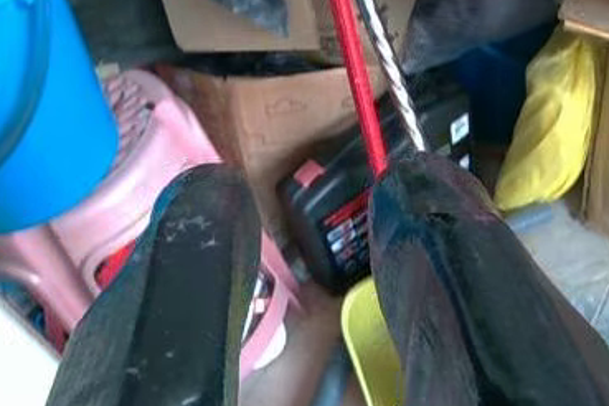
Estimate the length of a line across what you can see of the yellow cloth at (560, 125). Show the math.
True span ≈ 9.6 cm
Endpoints: (520, 115), (592, 134)
Span in the image = √((592 − 520)² + (134 − 115)²) = 74 px
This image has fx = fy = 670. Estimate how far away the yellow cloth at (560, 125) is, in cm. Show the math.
Distance = focal length × true span ÷ span in the image = 670 × 9.6 ÷ 74 = 86.9 cm
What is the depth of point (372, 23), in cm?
73.0
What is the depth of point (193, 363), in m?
0.060
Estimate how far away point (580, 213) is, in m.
1.021
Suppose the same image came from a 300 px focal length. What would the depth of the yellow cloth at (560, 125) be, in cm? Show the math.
Distance = focal length × true span ÷ span in the image = 300 × 9.6 ÷ 74 = 38.9 cm
